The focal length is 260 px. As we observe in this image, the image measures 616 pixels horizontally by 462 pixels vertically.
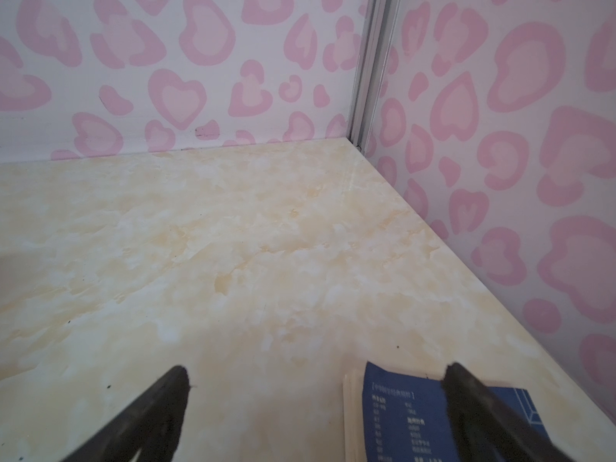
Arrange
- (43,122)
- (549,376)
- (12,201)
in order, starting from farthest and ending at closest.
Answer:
(43,122) → (12,201) → (549,376)

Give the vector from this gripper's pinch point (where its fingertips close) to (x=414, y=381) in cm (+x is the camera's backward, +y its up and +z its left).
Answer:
(-7.3, -4.1, -6.8)

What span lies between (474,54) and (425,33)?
8.6cm

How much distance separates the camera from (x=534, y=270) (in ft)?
0.869

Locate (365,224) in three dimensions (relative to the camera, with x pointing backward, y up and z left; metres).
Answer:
(-0.302, 0.007, -0.068)

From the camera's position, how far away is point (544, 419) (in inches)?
6.81

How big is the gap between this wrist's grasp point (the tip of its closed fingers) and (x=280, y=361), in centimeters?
10.3

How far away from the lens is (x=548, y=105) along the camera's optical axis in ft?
0.761

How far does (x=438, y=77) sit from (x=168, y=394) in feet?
1.328

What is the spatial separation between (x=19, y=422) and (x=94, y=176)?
0.254 m

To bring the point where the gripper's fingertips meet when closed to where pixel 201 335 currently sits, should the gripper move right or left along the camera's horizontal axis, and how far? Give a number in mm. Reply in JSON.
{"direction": "left", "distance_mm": 81}

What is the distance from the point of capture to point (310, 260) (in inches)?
10.09

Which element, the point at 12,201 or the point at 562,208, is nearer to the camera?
the point at 562,208

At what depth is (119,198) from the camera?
0.299 m

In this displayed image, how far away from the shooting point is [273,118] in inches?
17.25

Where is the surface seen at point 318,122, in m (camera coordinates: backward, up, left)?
(-0.469, 0.184, -0.020)

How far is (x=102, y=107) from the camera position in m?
0.353

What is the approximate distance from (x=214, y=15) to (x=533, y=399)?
19.22 inches

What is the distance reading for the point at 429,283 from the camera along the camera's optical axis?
0.248 metres

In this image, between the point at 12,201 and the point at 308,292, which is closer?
the point at 308,292

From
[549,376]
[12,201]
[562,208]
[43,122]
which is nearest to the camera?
[549,376]

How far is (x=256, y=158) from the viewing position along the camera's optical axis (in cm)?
38.6

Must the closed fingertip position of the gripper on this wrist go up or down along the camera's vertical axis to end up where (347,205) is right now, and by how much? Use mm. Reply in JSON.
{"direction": "up", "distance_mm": 81}

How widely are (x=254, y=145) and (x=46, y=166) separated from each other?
0.848ft

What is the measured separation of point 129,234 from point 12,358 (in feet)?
0.379

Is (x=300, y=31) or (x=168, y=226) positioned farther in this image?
(x=300, y=31)

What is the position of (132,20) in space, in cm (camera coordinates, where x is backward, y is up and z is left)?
(-31.2, 23.4, 20.7)
